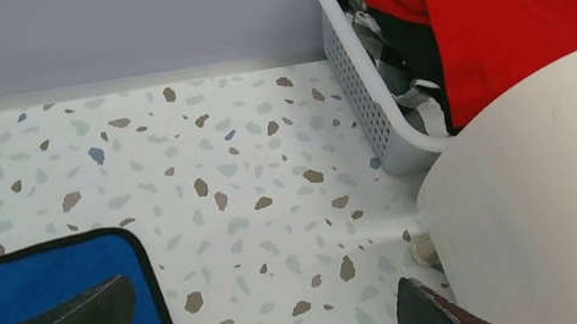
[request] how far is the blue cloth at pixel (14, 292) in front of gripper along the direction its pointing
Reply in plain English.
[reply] Only counting the approach direction, the blue cloth at pixel (14, 292) is forward of the fingertip plane by 12 centimeters.
